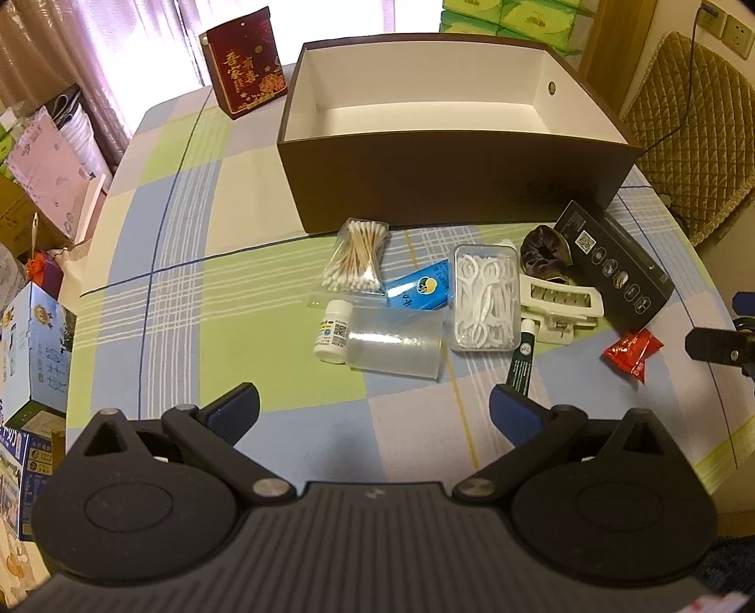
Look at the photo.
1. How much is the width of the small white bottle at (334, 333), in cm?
2.4 cm
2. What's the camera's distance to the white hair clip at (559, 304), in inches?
10.8 in
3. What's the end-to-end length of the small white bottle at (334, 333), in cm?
5.3 cm
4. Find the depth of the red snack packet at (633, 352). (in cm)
24.6 cm
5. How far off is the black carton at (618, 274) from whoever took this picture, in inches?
9.9 in
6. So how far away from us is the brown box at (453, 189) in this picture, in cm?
30.9 cm
